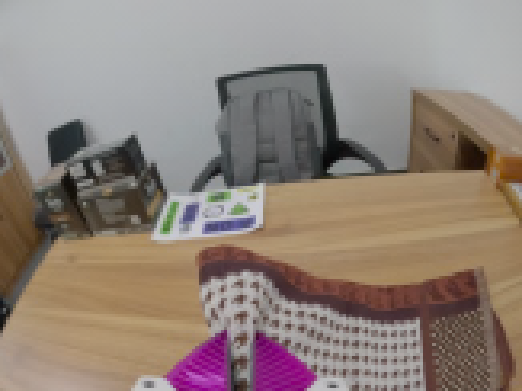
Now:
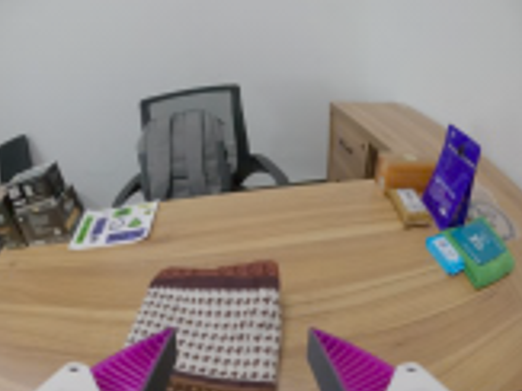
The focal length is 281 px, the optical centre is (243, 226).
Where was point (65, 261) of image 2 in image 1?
[147, 256]
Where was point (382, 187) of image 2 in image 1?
[495, 180]
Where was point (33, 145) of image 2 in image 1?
[88, 129]
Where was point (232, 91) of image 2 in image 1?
[317, 71]
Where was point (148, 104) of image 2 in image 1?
[226, 81]
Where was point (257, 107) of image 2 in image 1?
[333, 91]
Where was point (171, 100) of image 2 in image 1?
[252, 78]
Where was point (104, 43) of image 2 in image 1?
[164, 23]
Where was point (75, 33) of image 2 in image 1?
[130, 14]
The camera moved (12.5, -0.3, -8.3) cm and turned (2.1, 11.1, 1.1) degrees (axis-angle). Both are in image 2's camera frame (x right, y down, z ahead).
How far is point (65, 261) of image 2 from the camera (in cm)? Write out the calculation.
Same point in image 1: (147, 256)
Lens distortion: too large to triangulate
Depth by eye ≈ 48.3 cm
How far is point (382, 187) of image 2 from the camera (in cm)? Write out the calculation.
Same point in image 1: (495, 180)
Lens distortion: too large to triangulate
Depth by eye ≈ 57.0 cm
